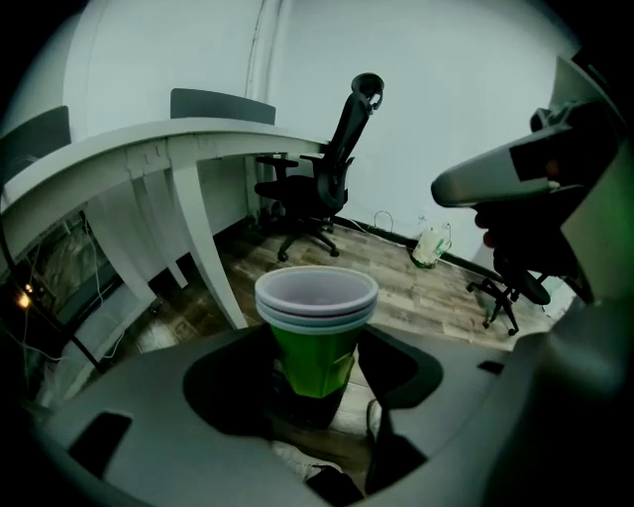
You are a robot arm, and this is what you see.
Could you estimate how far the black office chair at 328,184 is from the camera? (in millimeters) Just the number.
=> 796
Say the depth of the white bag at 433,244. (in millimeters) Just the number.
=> 1039
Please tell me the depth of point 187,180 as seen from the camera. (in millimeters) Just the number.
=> 207
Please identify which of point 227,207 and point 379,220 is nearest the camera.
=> point 227,207
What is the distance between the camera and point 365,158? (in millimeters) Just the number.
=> 1129
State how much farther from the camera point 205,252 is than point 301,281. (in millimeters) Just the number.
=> 205
